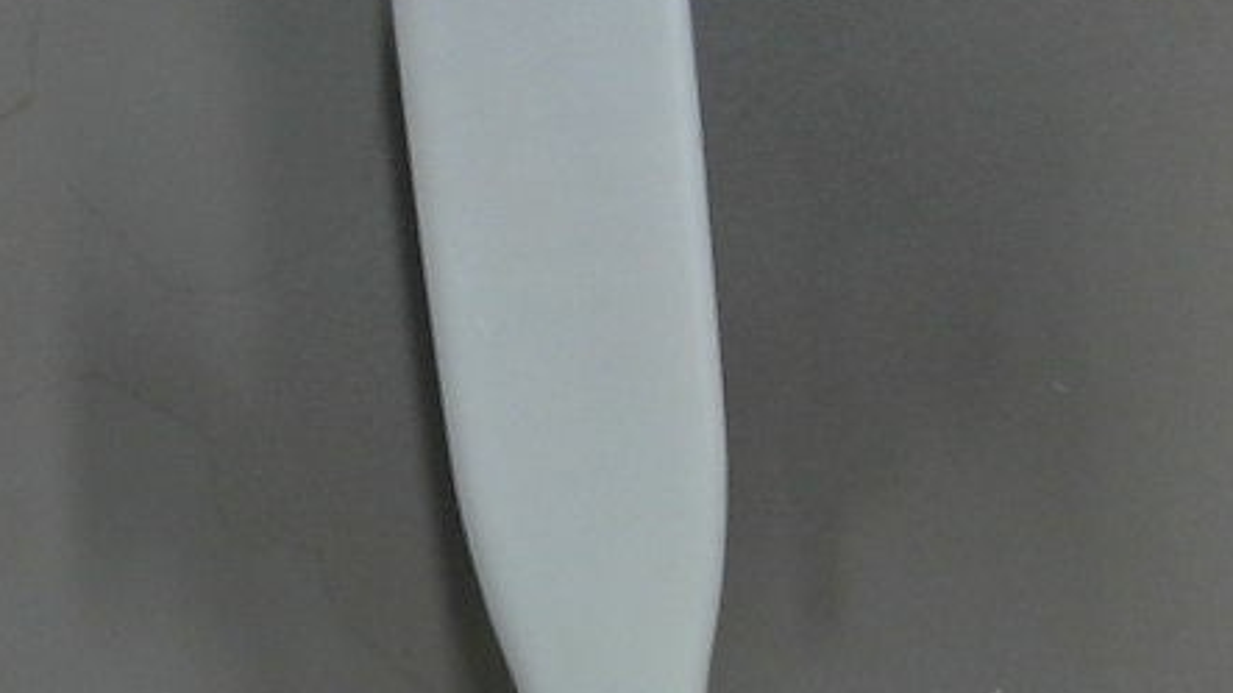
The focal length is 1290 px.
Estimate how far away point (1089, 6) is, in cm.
22.1
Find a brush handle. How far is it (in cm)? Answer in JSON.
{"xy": [566, 393], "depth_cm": 17.7}
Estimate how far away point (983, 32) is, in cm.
22.2
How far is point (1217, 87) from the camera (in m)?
0.222
